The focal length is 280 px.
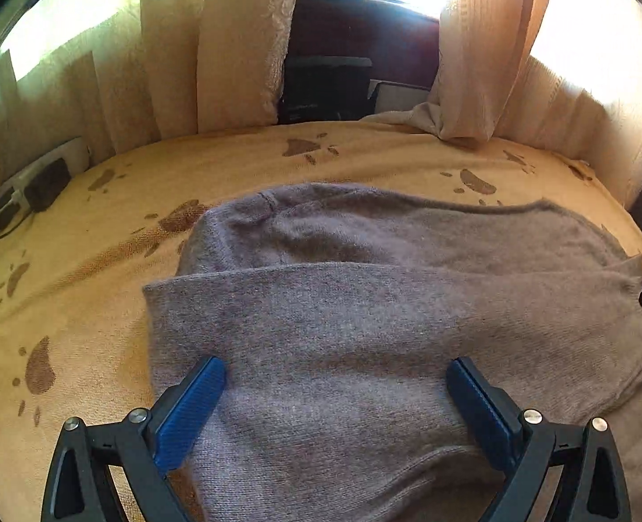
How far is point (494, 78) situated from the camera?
0.726 feet

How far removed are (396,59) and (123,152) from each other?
0.355 m

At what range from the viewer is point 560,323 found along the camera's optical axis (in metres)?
0.109

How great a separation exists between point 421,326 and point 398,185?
13.9cm

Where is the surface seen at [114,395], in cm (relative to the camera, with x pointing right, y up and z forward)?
(-10.7, -6.5, 9.7)

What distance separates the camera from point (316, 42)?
22.8cm

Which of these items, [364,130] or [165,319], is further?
[364,130]

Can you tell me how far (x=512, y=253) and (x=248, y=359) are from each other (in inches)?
7.29

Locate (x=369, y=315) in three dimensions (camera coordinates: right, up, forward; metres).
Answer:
(0.021, -0.023, 0.115)

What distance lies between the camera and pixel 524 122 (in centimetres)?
31.4

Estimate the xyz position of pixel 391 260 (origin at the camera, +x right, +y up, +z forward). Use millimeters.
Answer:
(38, 0, 144)

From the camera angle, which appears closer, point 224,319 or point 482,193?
point 224,319

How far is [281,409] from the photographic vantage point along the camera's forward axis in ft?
0.304

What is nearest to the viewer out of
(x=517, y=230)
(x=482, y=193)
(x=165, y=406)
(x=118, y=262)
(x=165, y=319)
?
(x=165, y=406)

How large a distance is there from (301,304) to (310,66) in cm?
25.6

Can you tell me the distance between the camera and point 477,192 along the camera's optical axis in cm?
22.2

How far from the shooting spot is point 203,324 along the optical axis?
0.108 meters

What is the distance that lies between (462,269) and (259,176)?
16.7 cm

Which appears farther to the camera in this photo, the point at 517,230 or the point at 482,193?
the point at 482,193

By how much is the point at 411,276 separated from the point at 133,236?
0.190 m

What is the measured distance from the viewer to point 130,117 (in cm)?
22.9

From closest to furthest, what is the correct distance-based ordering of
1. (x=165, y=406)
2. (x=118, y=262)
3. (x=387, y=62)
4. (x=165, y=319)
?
(x=165, y=406) < (x=165, y=319) < (x=118, y=262) < (x=387, y=62)

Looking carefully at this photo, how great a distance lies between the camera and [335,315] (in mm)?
115
